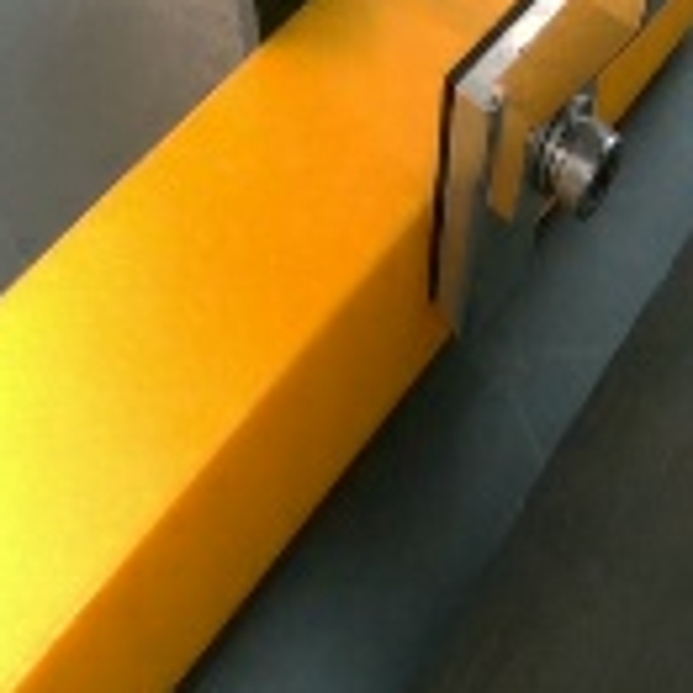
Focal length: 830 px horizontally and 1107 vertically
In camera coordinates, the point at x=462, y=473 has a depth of 0.152 m.
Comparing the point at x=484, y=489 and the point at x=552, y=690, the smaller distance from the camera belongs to the point at x=552, y=690.
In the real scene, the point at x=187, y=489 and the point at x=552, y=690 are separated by 0.052 m, point to point.
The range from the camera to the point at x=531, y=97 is 0.104 m.
